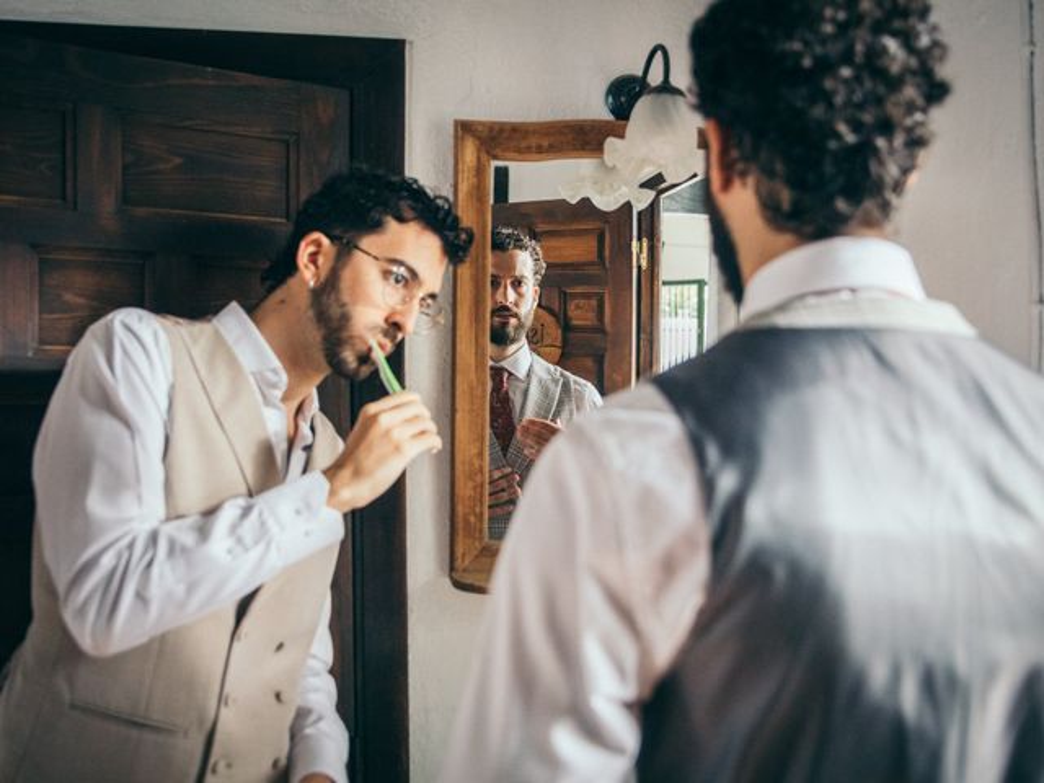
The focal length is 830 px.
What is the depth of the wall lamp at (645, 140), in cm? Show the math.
Opposite edges: (667, 47), (571, 202)
True size: about 35.9 cm
Apparent size = sqrt((667 - 571)^2 + (202 - 47)^2) = 182 px
Depth = focal length * true size / apparent size = 830 * 35.9 / 182 = 163.7 cm
